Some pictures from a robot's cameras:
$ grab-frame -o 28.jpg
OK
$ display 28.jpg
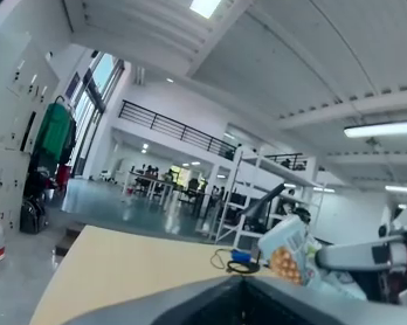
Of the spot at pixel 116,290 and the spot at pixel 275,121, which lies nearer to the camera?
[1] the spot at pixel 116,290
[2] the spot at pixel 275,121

1

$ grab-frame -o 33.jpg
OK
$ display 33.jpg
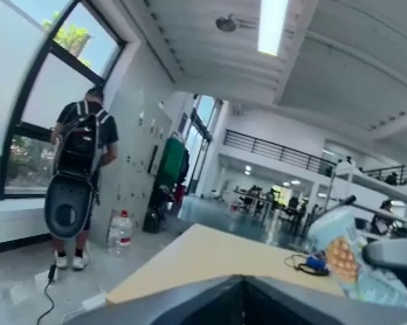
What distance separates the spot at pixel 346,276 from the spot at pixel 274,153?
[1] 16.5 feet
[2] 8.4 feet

1

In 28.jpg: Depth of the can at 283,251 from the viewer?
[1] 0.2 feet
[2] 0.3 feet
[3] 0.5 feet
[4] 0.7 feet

3

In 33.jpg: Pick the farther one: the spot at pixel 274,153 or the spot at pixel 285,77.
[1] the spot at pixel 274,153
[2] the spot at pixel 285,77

1

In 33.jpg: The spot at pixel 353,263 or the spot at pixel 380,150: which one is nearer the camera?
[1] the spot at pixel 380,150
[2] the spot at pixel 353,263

2

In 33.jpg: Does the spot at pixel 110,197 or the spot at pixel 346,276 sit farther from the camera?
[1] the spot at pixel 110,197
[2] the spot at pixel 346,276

1

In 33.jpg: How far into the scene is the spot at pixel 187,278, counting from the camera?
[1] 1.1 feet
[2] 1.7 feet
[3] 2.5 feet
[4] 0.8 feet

2

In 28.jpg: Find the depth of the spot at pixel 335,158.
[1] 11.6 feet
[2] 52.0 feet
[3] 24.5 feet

1

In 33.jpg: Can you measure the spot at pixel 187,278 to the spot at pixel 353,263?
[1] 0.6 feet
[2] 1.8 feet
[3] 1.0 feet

2

